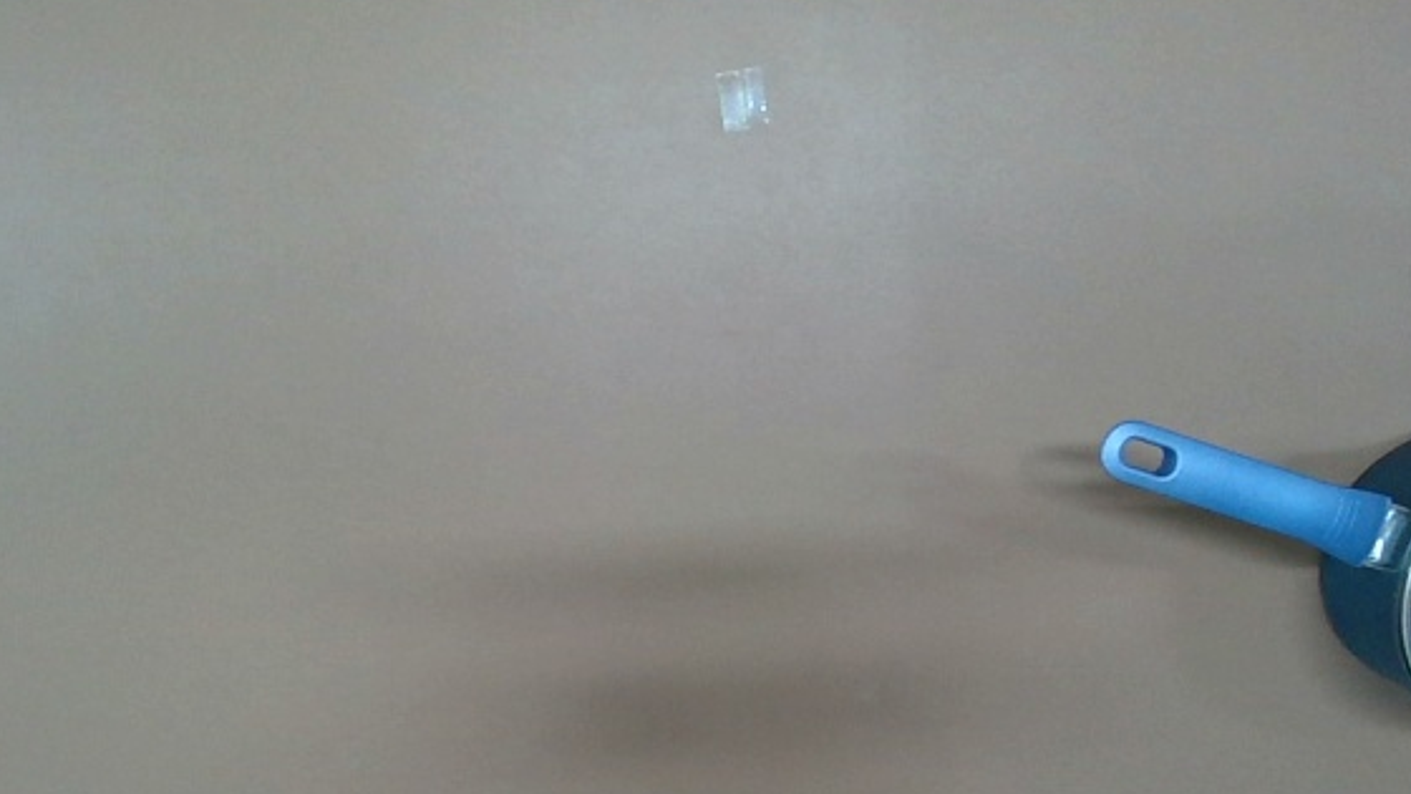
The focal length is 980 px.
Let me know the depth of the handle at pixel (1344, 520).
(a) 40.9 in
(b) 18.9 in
b
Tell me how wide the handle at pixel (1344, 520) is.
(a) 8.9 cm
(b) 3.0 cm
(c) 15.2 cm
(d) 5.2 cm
b
